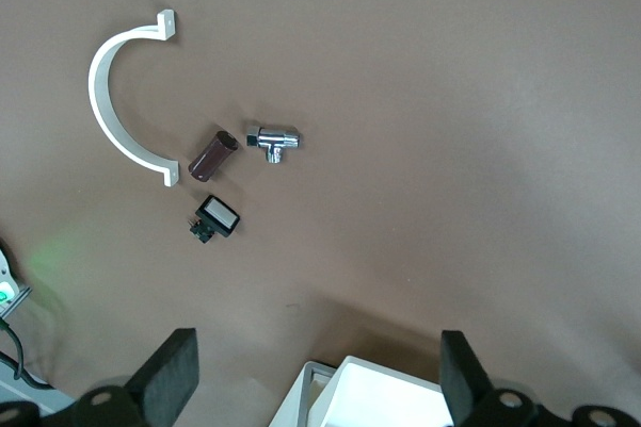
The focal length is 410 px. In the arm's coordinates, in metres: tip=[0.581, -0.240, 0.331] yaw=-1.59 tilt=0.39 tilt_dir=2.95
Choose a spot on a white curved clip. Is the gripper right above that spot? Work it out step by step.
White curved clip: at (164, 30)
Spot straight below the gripper: (355, 116)
Offset right in the image ~ -0.191 m
Offset up in the image ~ 0.095 m
Image right, in the arm's axes = (cos(yaw), sin(yaw)) = (cos(-1.59), sin(-1.59)) = (-0.019, -1.000)
Image up, in the arm's axes = (-sin(yaw), cos(yaw)) = (1.000, -0.019)
Move = offset right * image right + offset up * image up = -0.191 * (-0.019, -1.000) + 0.095 * (1.000, -0.019) = (0.099, 0.189) m
Target = tip + move = (0.581, -0.240) + (0.099, 0.189) = (0.680, -0.051) m
Length of the move = sqrt(0.099**2 + 0.189**2) = 0.213 m
Lined up (within 0.02 m)? 0.213 >= 0.02, so no
